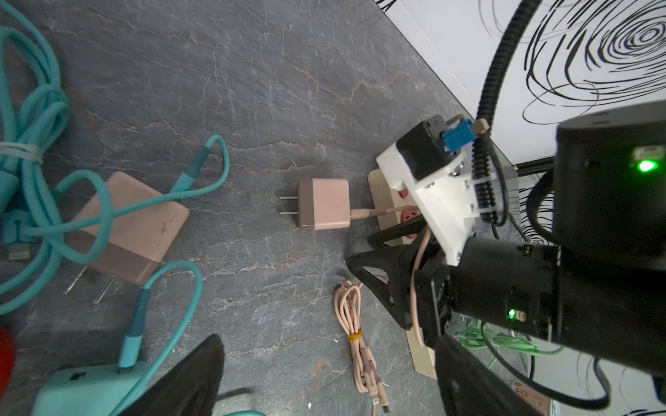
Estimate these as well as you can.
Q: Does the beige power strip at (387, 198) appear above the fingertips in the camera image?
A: Yes.
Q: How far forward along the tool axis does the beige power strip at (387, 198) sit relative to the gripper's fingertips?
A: Approximately 0.182 metres.
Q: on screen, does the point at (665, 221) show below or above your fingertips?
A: The point at (665, 221) appears above the fingertips in the camera image.
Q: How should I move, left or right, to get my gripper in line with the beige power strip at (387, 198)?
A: Pretty sure it's right.
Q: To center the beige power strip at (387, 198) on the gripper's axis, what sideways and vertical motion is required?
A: Shift 0.065 metres right and 0.021 metres down.
